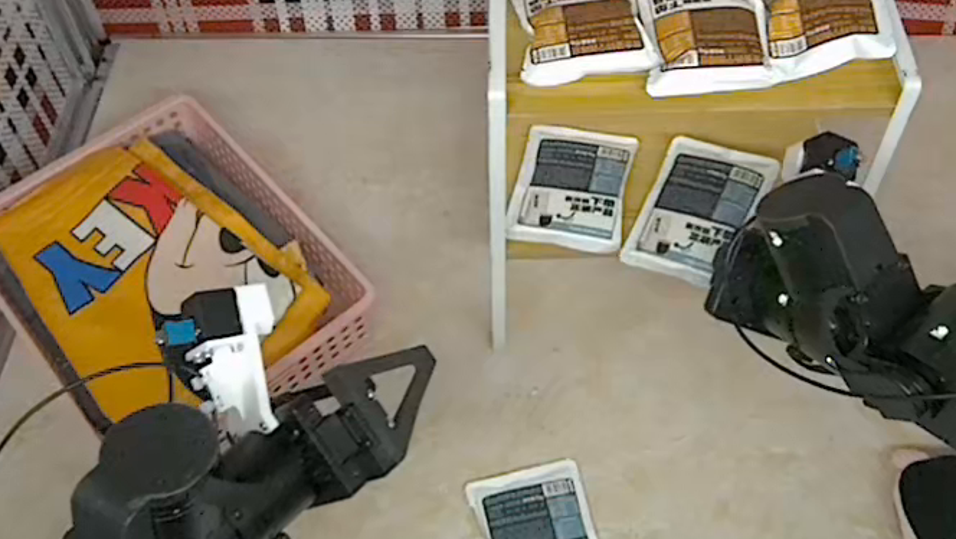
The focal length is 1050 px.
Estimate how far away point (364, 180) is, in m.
1.109
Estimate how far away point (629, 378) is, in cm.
97.4
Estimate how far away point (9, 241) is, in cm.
96.6
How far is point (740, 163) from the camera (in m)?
0.868
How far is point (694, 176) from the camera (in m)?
0.875
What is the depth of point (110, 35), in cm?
128.1
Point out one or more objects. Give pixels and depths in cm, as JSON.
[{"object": "pink plastic basket", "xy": [182, 126], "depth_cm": 108.9}, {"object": "yellow printed cloth", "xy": [97, 260], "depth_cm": 95.3}, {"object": "yellow two-tier shelf", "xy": [650, 75], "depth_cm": 73.0}]
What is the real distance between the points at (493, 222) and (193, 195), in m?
0.339
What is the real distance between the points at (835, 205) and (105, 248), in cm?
66.9
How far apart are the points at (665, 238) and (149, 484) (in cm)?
45.8
